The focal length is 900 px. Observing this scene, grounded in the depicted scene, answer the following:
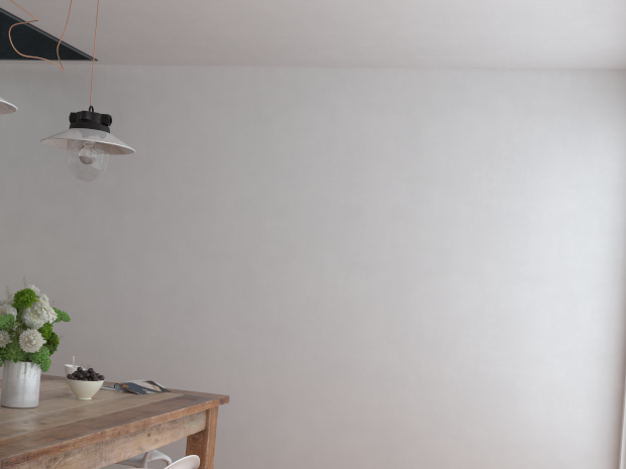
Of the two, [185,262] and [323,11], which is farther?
[185,262]

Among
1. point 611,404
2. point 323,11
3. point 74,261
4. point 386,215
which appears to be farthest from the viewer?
point 74,261

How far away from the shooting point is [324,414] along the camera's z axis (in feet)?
16.4

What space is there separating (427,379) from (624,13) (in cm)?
213

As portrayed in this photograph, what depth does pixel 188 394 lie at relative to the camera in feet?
12.8

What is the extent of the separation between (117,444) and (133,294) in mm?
2366

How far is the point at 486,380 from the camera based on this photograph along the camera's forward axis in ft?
15.7

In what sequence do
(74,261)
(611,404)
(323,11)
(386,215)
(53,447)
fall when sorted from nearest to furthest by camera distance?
(53,447) → (323,11) → (611,404) → (386,215) → (74,261)

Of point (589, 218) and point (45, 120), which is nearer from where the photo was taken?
point (589, 218)

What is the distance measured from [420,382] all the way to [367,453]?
1.64 feet

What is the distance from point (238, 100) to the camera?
5.29 metres

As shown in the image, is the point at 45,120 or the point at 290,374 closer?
the point at 290,374

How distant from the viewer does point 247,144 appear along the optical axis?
207 inches

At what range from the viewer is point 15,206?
5.63 metres

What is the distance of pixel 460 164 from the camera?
4.92 metres

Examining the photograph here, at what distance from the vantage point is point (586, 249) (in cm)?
471

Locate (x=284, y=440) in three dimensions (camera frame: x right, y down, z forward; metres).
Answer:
(-0.16, 1.18, 5.06)

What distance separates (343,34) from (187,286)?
1768 millimetres

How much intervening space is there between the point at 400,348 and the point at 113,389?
172 cm

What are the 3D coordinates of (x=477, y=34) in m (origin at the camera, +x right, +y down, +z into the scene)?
(0.78, -0.95, 4.32)

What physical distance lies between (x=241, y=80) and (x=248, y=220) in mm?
826

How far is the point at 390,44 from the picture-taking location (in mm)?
4611

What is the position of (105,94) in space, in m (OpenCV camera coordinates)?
(-1.27, -0.85, 5.52)
